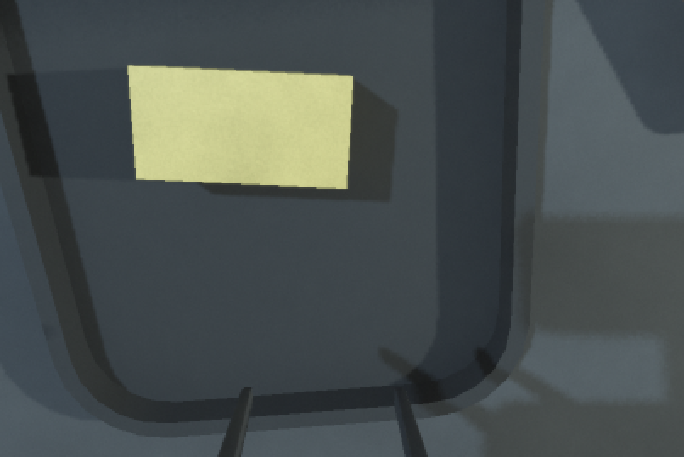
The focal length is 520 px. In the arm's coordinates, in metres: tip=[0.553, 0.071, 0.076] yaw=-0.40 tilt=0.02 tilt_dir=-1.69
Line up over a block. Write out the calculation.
Block: at (241, 126)
Spot straight below the gripper: (323, 279)
Error right in the image ≈ -0.022 m
Error up in the image ≈ 0.056 m
Image right, in the arm's axes = (cos(yaw), sin(yaw)) = (cos(-0.40), sin(-0.40)) = (0.921, -0.389)
Image up, in the arm's axes = (-sin(yaw), cos(yaw)) = (0.389, 0.921)
Move = error right × image right + error up × image up = -0.022 × (0.921, -0.389) + 0.056 × (0.389, 0.921) = (0.002, 0.060) m
Goal = tip + move = (0.553, 0.071) + (0.002, 0.060) = (0.555, 0.131) m
Length of the move = √(0.002² + 0.060²) = 0.060 m
Lined up before the move (within 0.02 m)? 0.060 ≥ 0.02, so no
